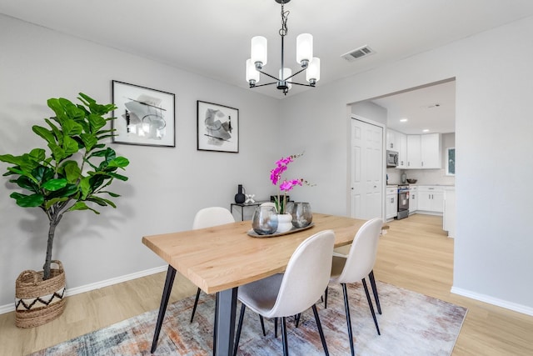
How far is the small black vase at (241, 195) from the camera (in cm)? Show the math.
Opposite edges: (240, 184), (240, 204)
Actual size ≈ 28.8 cm
Size in pixels = 204 - 184 = 20 px
Focal length ≈ 240 px
Depth = focal length · actual size / size in pixels = 240 · 28.8 / 20 = 345.6 cm
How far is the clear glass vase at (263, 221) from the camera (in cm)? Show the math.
Opposite edges: (264, 203), (264, 235)
Actual size ≈ 22.8 cm
Size in pixels = 235 - 203 = 32 px
Depth = focal length · actual size / size in pixels = 240 · 22.8 / 32 = 171.0 cm
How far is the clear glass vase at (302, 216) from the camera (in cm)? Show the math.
Opposite edges: (301, 201), (301, 228)
Actual size ≈ 20.8 cm
Size in pixels = 228 - 201 = 27 px
Depth = focal length · actual size / size in pixels = 240 · 20.8 / 27 = 184.9 cm
